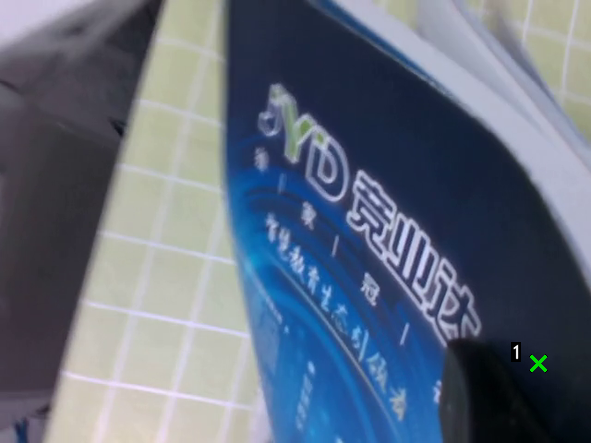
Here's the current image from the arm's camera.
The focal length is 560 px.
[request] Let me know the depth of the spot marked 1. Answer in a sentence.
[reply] The estimated depth of the spot marked 1 from the camera is 10.0 centimetres.
